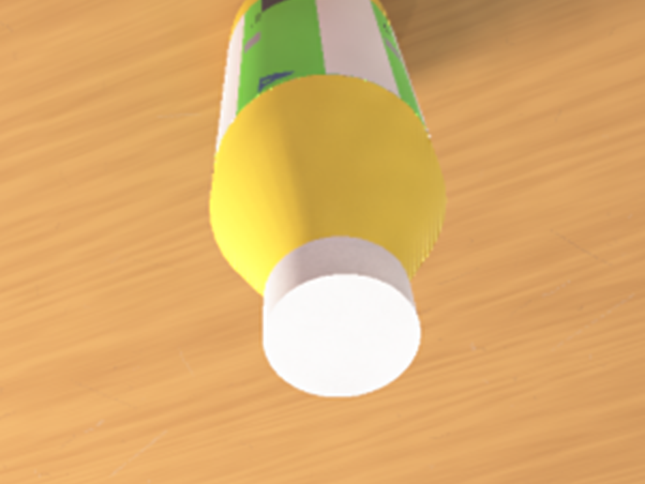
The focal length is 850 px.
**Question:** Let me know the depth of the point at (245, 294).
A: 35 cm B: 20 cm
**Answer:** A: 35 cm

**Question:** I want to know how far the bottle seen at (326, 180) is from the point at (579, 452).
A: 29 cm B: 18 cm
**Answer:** A: 29 cm

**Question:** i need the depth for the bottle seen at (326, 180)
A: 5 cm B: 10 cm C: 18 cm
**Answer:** C: 18 cm

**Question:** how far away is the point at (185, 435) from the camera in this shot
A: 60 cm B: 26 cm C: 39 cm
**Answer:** C: 39 cm

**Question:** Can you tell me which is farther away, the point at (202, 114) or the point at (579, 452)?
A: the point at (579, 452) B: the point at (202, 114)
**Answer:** A: the point at (579, 452)

